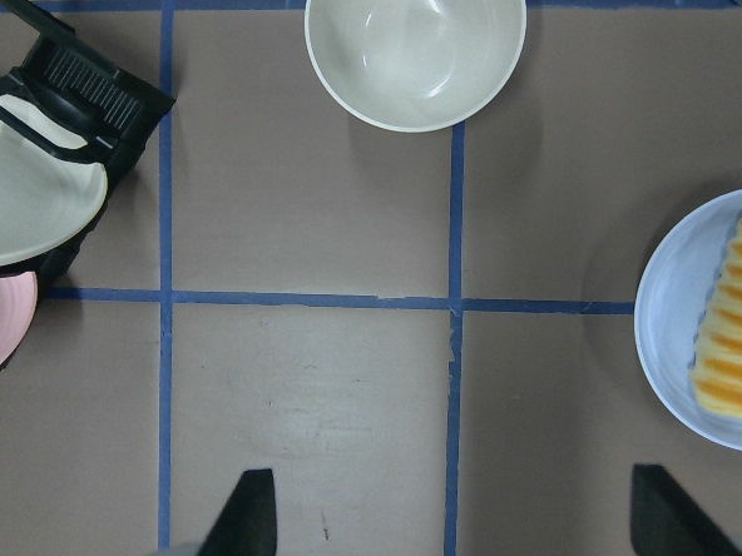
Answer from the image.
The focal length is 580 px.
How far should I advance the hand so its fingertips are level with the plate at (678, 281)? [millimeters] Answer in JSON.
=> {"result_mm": 301}
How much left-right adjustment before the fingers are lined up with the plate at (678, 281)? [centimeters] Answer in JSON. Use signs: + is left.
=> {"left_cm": -20.0}
